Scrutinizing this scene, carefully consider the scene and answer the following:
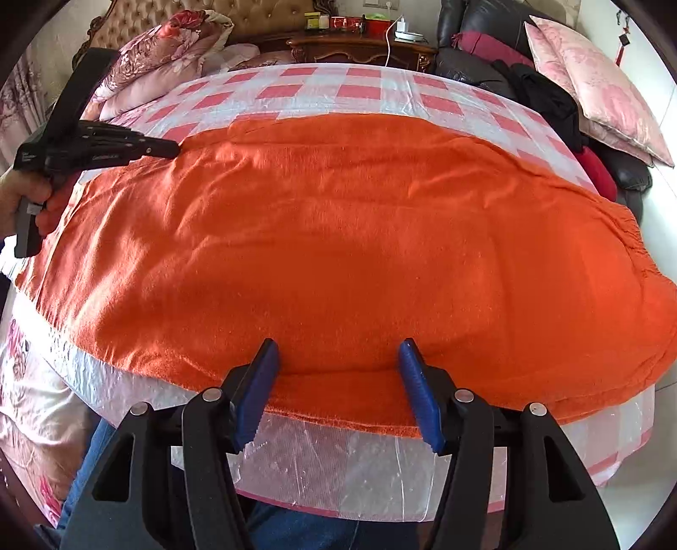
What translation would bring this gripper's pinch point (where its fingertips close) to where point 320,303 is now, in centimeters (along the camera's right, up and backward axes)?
(-1.1, 2.5, -0.4)

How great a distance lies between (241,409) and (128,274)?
14.9cm

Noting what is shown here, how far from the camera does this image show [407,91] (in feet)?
0.969

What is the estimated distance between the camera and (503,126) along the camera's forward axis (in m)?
0.264

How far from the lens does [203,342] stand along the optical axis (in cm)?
12.3

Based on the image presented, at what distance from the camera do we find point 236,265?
0.143 m

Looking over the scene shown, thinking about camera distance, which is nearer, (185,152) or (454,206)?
(454,206)

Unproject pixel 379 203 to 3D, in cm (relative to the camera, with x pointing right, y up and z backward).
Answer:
(2.6, 5.1, -16.6)

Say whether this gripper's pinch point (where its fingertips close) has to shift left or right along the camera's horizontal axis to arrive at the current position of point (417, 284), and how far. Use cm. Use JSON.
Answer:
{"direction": "right", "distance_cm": 4.0}

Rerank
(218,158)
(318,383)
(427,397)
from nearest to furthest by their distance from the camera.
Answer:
(427,397) → (318,383) → (218,158)

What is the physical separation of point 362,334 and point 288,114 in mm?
256

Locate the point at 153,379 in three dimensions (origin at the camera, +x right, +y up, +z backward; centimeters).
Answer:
(-11.2, -5.9, -11.9)

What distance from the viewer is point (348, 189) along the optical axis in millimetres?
172

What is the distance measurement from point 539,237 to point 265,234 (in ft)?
0.651

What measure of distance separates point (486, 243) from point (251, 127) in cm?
21.8

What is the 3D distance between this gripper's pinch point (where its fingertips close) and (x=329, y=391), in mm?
22

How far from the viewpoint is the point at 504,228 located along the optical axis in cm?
15.8

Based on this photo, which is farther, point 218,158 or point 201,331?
point 218,158

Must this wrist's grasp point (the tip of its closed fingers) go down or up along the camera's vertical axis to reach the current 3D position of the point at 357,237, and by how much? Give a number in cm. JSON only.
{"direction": "up", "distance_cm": 6.2}

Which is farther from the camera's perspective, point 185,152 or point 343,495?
point 185,152

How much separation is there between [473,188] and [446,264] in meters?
0.079

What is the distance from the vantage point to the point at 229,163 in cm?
18.7

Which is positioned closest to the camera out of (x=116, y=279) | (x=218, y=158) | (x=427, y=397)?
(x=427, y=397)

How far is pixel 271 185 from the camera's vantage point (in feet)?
0.574

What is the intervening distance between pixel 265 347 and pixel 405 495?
102mm

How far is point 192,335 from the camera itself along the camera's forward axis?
12.5 centimetres

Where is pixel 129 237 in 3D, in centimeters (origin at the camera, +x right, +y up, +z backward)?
(-17.3, 3.6, -16.1)
